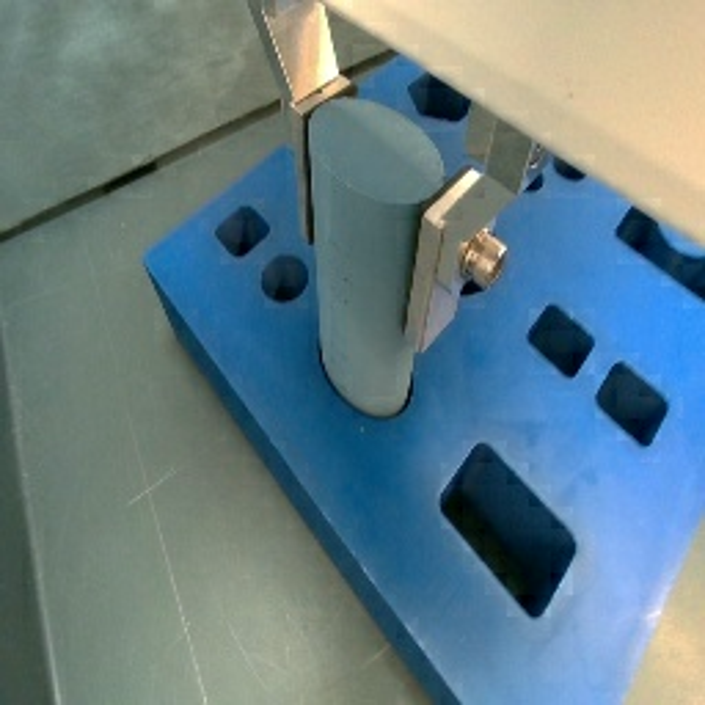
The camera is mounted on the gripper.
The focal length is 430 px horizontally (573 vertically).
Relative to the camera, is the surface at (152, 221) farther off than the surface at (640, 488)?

yes

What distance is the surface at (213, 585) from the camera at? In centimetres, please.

19.3

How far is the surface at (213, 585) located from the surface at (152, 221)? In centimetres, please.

19.0

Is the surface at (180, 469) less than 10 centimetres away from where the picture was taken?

no

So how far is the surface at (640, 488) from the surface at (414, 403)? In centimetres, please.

8.5

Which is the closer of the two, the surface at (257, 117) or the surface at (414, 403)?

surface at (414, 403)

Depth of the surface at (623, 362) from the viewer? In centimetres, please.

18.0

